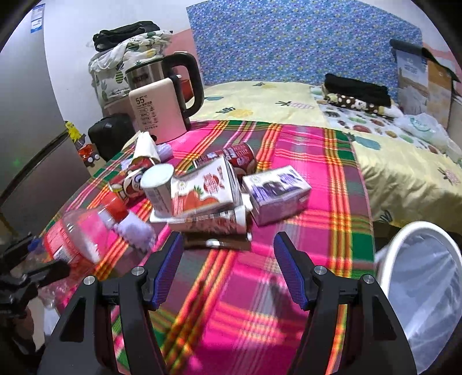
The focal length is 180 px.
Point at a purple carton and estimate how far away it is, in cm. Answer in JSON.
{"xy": [277, 193], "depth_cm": 19.1}
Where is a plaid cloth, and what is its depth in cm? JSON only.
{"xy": [255, 298], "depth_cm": 14.5}
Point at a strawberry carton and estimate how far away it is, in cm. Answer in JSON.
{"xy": [202, 187], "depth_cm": 17.9}
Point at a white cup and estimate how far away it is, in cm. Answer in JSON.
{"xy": [157, 185], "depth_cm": 20.1}
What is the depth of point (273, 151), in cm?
31.7
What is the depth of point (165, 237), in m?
0.213
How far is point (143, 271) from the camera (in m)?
0.073
